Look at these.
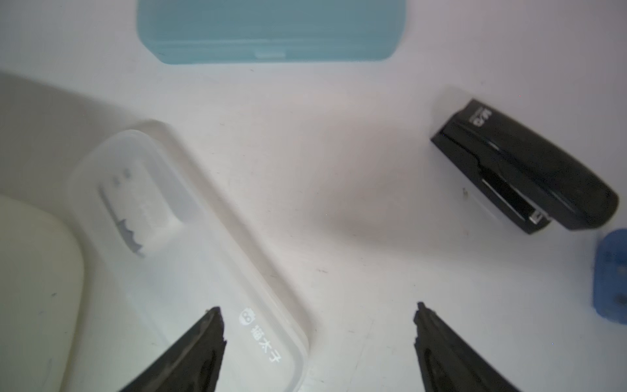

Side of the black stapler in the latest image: right.
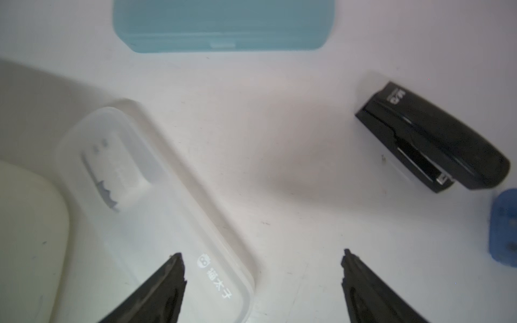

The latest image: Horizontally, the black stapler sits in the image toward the right.
